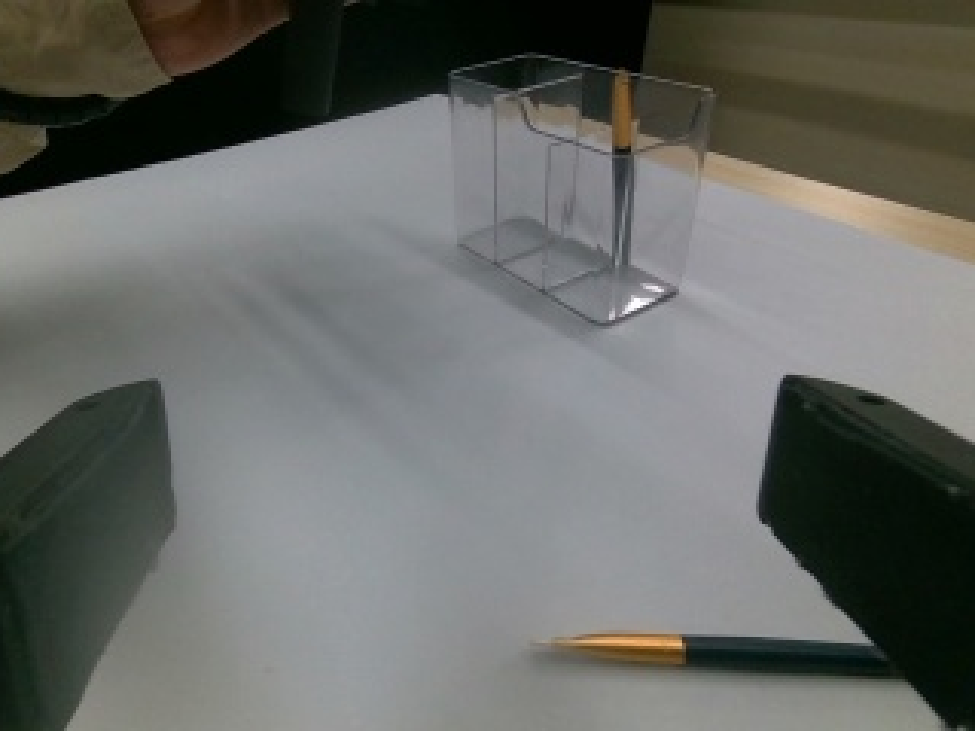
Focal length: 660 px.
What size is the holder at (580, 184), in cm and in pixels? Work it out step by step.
True size ~ 12.9 cm
Edge pixels: (456, 166), (692, 213)
Size in the image = sqrt((692 - 456)**2 + (213 - 166)**2) = 241 px
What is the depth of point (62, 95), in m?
0.307
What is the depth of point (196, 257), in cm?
42.8
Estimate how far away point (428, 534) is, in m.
0.229
